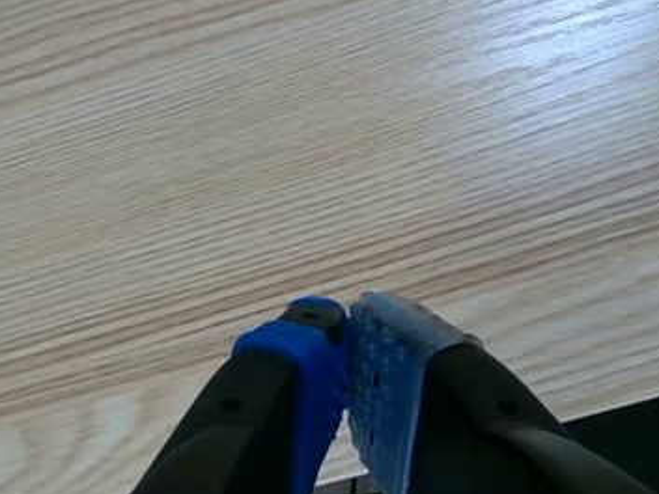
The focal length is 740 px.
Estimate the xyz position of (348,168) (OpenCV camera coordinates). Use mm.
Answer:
(5, -20, 190)

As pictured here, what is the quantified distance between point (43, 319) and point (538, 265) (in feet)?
0.417

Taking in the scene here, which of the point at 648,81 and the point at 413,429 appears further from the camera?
the point at 648,81

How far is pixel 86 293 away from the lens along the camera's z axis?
0.624 feet

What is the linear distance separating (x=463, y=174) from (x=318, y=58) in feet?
0.163

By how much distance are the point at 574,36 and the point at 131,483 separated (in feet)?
0.519

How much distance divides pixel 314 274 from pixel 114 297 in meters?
0.053

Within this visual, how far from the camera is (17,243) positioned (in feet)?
0.642

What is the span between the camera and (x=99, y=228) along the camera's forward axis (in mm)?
194

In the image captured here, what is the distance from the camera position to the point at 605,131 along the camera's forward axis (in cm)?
18.6

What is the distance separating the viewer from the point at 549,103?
189mm

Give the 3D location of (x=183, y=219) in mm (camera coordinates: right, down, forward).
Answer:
(-38, -7, 192)

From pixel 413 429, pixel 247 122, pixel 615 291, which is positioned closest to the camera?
pixel 413 429

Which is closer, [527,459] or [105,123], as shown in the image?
[527,459]

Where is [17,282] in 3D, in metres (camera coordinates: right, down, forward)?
(-0.084, 0.010, 0.193)

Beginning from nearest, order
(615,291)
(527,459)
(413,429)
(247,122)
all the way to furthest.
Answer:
1. (527,459)
2. (413,429)
3. (615,291)
4. (247,122)

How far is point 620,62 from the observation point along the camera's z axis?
18.9 cm

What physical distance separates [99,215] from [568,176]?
12.0 cm

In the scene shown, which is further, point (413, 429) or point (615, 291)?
point (615, 291)

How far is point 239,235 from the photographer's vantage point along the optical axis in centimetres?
18.9

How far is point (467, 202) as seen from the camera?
185mm

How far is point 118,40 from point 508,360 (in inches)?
5.36

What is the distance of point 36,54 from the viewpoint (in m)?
0.208
